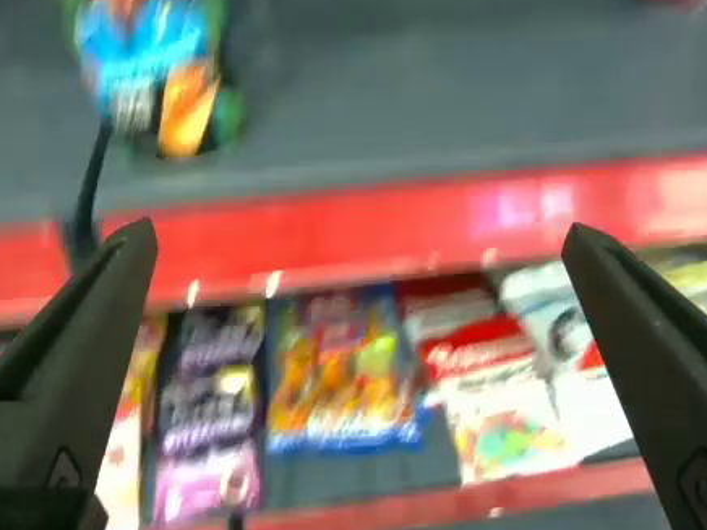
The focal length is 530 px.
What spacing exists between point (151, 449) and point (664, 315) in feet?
1.793

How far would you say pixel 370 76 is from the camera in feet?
0.934

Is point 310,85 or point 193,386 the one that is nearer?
point 310,85

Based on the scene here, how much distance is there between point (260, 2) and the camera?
353mm

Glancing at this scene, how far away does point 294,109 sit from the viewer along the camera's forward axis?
0.261m

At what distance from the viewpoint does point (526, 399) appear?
1.860ft

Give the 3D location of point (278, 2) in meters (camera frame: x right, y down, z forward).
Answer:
(-0.051, -0.176, 0.353)

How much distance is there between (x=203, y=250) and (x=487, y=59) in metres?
0.190

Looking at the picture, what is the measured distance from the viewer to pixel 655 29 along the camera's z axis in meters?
0.323

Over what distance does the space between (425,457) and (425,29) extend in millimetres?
408

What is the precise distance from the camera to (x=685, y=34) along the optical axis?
317mm

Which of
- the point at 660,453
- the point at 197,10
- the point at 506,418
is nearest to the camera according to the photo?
the point at 660,453

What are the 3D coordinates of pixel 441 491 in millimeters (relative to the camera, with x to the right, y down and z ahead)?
(87, 225, 532)

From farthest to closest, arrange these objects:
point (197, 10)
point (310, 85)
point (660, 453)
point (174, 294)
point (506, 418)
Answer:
1. point (506, 418)
2. point (310, 85)
3. point (174, 294)
4. point (197, 10)
5. point (660, 453)

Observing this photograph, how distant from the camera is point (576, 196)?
237mm

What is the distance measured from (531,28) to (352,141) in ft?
0.524

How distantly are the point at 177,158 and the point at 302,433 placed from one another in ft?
1.232

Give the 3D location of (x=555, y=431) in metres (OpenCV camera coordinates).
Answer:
(0.208, 0.173, 0.563)

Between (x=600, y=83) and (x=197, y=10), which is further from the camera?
(x=600, y=83)

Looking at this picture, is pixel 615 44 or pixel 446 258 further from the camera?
pixel 615 44

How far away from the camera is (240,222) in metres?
0.219

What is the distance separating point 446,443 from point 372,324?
15.0cm

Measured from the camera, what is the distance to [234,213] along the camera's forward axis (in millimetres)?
217
